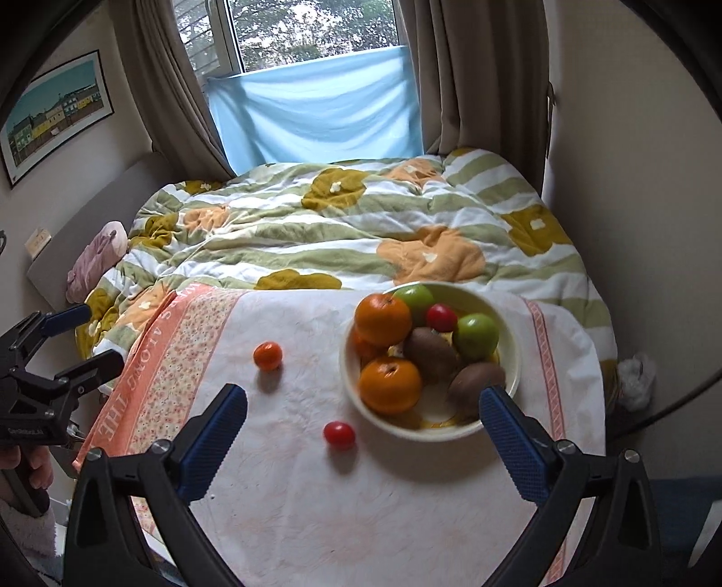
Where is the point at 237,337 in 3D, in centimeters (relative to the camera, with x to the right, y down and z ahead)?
(-18.3, 4.2, 37.7)

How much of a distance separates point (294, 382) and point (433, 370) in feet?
0.533

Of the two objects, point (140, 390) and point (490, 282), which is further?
point (490, 282)

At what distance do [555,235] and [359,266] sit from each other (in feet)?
1.848

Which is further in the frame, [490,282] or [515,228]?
[515,228]

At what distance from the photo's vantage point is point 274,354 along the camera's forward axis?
31.8 cm

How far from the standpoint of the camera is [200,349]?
1.215ft

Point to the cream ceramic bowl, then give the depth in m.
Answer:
(510,342), 0.277 m

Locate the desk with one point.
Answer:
[406,519]

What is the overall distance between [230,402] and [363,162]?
1.255 metres

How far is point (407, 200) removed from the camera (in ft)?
2.575

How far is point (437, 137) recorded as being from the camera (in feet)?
3.390

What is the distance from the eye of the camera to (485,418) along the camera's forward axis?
0.335 feet

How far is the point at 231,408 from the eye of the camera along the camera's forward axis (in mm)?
95

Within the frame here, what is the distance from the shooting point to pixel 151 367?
359mm

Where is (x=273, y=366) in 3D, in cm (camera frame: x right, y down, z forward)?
(-10.7, 7.0, 31.9)

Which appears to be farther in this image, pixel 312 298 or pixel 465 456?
pixel 312 298

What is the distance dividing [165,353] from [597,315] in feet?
2.813

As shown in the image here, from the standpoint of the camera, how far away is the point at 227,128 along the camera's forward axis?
123.2 centimetres
